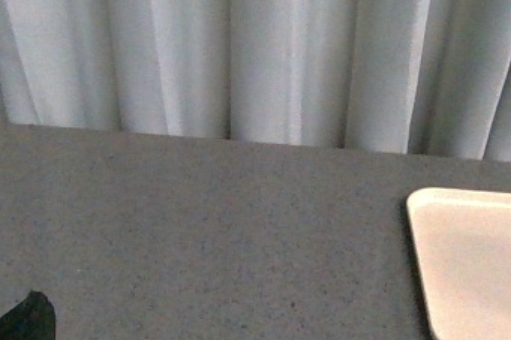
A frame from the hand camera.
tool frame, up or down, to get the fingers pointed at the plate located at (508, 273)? Shift down.
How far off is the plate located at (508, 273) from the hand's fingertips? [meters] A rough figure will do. Close to 0.44 m.
